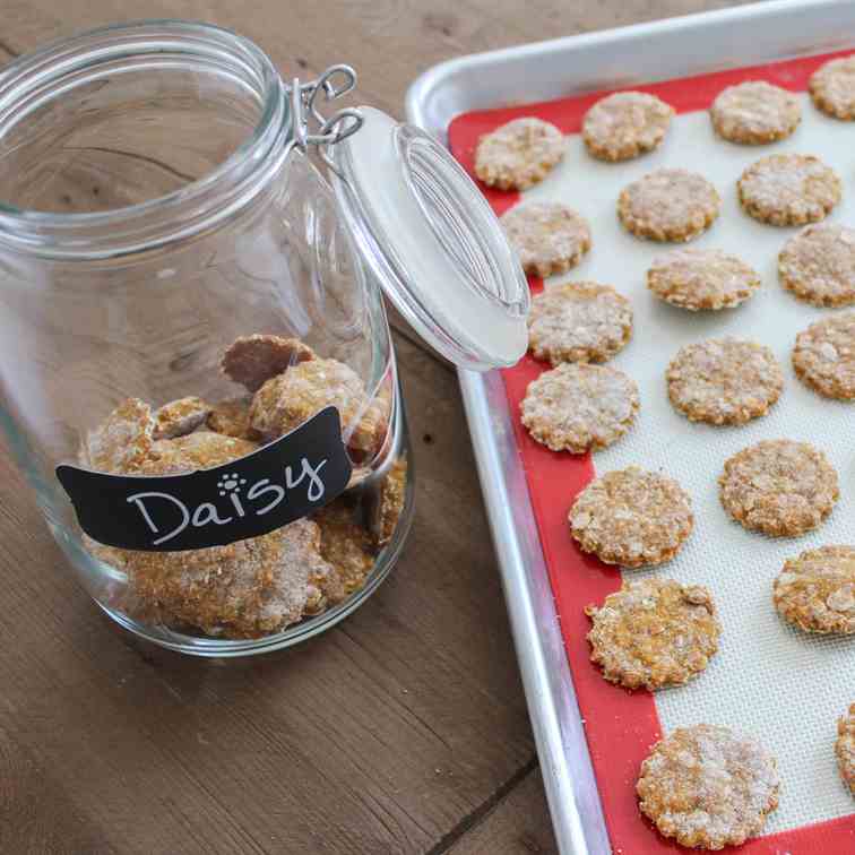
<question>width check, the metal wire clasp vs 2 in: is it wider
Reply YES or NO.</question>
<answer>NO</answer>
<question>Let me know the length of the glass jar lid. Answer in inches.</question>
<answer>Best guess, 4.1 in.</answer>
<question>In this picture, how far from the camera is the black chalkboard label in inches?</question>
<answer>Somewhere near 24.9 in.</answer>
